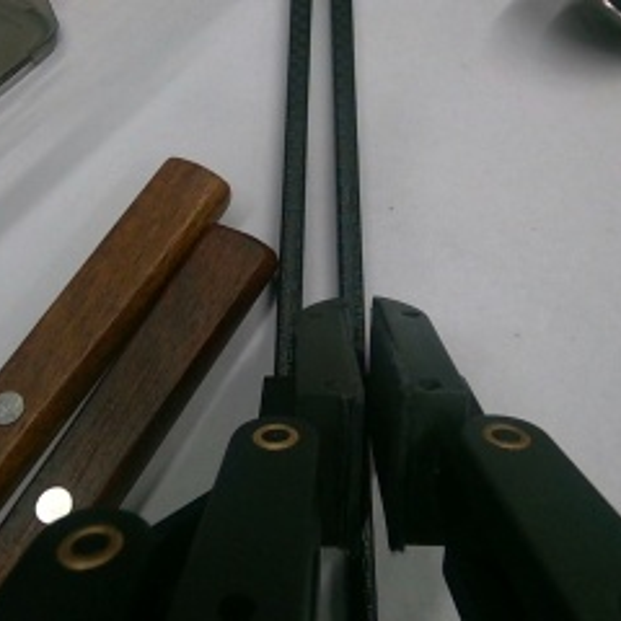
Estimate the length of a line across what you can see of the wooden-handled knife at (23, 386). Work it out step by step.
Real span ~ 1.5 cm
Endpoints: (0, 368), (62, 418)
Span in the image = sqrt((62 - 0)**2 + (418 - 368)**2) = 80 px
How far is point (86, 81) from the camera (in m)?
0.145
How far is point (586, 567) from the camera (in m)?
0.050
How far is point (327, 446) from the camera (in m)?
0.079
